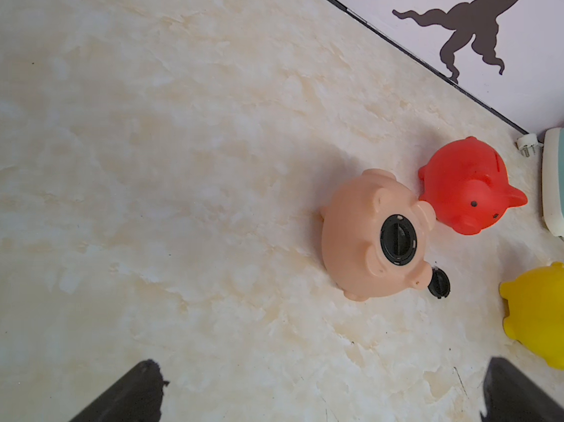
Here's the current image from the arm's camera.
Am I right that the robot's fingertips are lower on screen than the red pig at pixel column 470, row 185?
yes

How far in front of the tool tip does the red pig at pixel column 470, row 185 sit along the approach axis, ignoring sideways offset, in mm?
approx. 298mm

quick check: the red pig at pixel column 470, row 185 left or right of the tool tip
right

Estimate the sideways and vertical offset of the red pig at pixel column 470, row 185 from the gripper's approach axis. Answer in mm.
right 179mm / down 88mm

